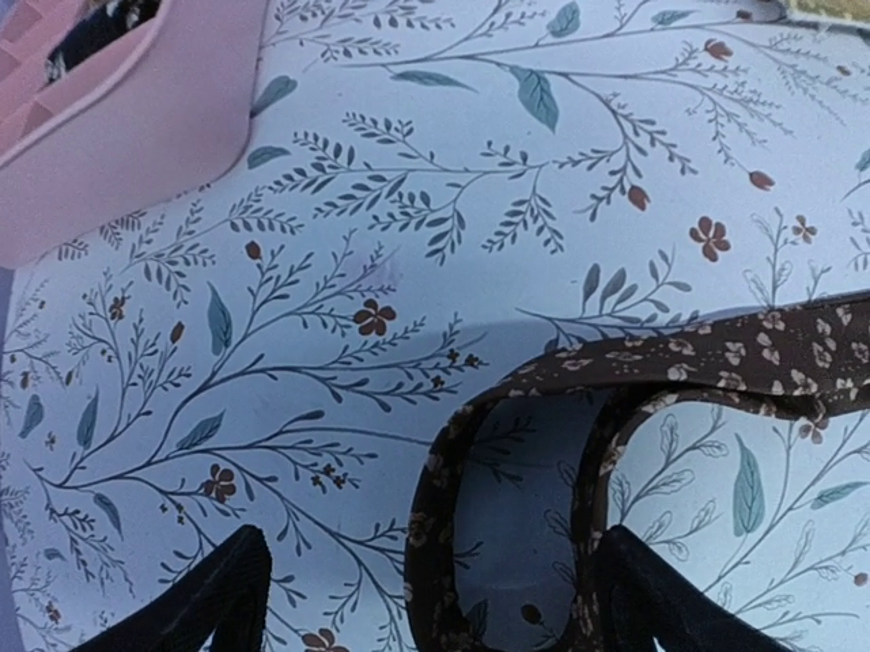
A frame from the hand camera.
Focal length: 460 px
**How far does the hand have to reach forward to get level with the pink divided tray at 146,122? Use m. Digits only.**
0.099

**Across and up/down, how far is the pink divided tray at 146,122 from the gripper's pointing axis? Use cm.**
left: 10.9 / up: 9.3

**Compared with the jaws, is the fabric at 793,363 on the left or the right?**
right

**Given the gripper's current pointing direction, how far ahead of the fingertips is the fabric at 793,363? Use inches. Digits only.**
1.5

